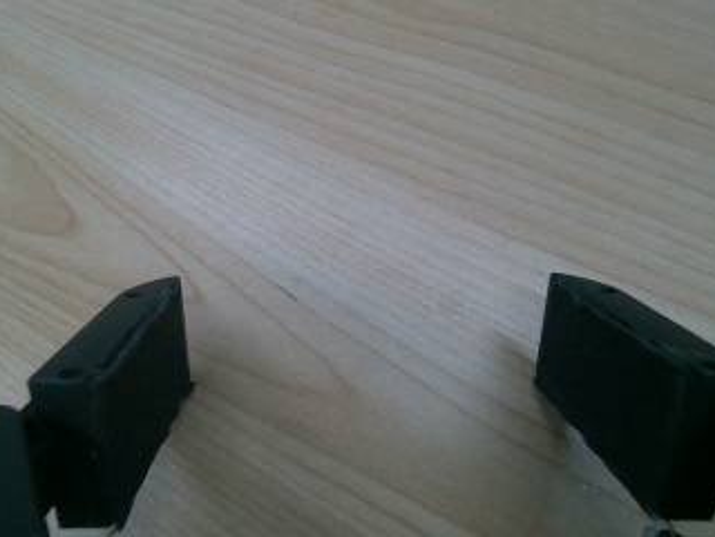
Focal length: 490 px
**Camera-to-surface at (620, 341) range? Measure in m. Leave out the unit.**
0.073

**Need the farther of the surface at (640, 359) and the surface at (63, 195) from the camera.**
surface at (63, 195)

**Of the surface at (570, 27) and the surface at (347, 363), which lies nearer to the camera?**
surface at (347, 363)

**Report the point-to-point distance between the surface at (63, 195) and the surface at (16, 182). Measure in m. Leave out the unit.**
0.015

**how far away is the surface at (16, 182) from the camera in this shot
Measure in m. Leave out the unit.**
0.125

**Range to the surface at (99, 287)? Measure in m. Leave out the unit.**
0.112

